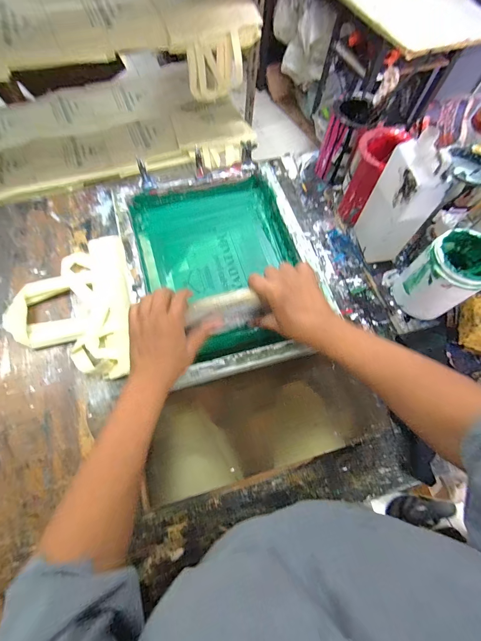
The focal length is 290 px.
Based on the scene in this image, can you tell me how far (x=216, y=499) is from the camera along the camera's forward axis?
0.441m

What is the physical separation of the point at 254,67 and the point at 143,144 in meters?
0.527

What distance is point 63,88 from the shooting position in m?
1.421

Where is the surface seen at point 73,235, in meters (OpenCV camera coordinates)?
(-0.363, -0.185, 0.633)

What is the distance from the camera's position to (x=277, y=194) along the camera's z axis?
2.090 ft

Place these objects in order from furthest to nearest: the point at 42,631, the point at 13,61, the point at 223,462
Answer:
the point at 13,61 → the point at 223,462 → the point at 42,631

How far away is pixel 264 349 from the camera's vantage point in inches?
19.51

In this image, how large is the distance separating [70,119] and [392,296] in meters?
1.512

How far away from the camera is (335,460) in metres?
0.468

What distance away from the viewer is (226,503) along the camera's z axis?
438mm

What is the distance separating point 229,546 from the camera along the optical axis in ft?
1.133

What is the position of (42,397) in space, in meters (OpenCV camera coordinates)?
(-0.335, 0.131, 0.492)

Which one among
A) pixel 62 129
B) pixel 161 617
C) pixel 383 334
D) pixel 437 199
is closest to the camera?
pixel 161 617

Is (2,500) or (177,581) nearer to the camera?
(177,581)

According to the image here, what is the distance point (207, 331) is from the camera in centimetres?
43.4

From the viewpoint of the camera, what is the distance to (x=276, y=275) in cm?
43.9

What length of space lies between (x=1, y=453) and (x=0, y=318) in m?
0.245

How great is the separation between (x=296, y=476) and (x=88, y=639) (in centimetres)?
31.4

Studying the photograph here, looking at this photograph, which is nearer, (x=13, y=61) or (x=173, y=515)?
(x=173, y=515)

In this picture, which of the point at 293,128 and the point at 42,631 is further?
the point at 293,128

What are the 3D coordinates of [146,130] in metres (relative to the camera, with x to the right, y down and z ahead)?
(-0.406, -0.819, 1.254)

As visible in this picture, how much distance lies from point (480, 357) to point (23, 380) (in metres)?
0.810

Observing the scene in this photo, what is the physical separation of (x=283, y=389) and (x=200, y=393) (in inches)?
8.53
